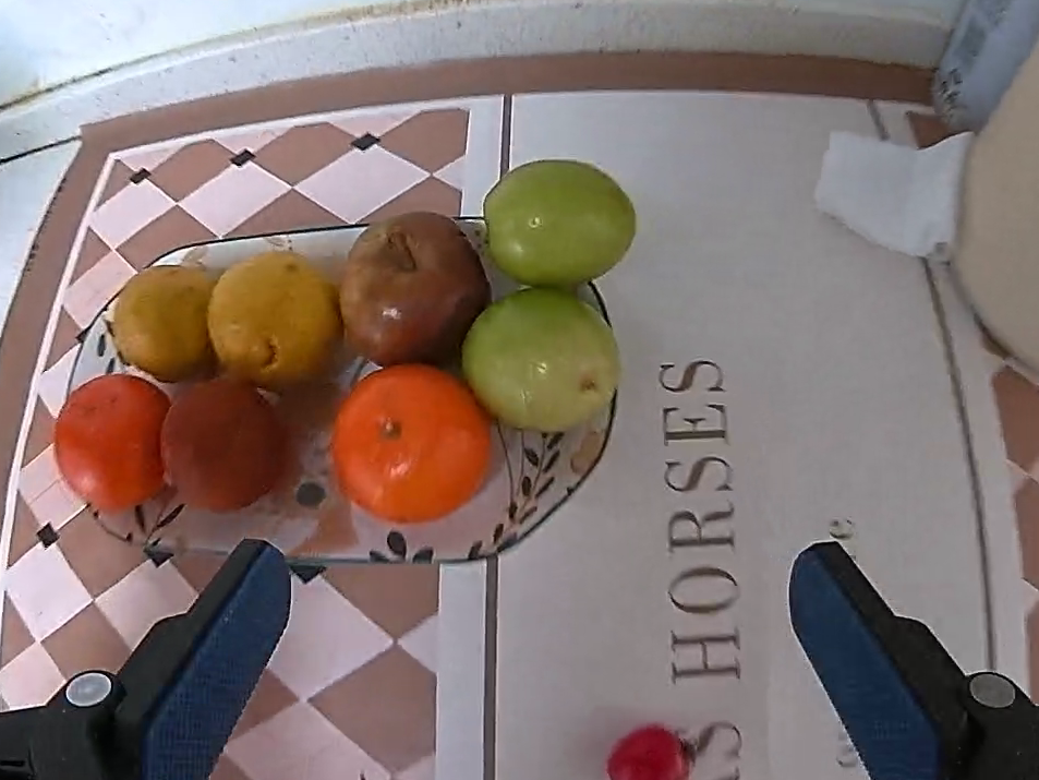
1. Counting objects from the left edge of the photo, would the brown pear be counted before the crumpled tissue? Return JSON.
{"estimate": "yes"}
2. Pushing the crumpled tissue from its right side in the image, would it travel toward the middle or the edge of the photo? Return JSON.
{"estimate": "the middle"}
